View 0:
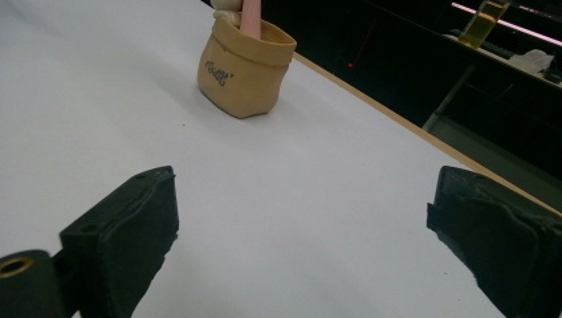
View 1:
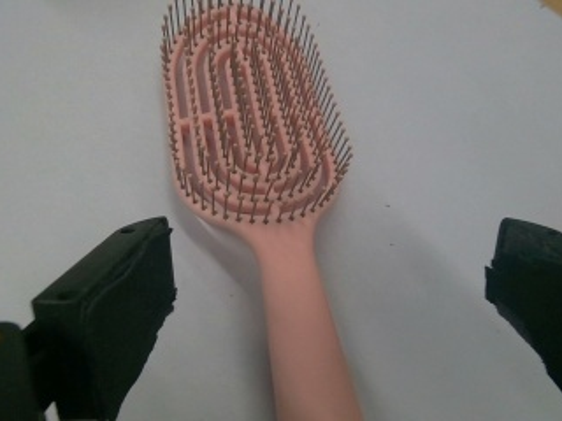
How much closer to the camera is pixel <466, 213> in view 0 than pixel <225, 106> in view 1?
98 millimeters
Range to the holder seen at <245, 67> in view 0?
About 248 millimeters
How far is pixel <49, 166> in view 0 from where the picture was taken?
About 167 millimeters
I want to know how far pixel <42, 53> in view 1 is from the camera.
About 184 millimeters
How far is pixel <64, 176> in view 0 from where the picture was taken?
About 164 millimeters
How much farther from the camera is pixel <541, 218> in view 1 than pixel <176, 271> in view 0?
42 millimeters
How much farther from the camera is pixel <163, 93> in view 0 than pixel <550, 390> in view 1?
123 millimeters
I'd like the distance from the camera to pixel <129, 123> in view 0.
About 219 millimeters
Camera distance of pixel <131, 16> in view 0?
About 403 millimeters
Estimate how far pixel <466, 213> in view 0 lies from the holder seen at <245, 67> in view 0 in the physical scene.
About 213 millimeters
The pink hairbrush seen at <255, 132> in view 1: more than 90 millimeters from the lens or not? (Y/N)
Y
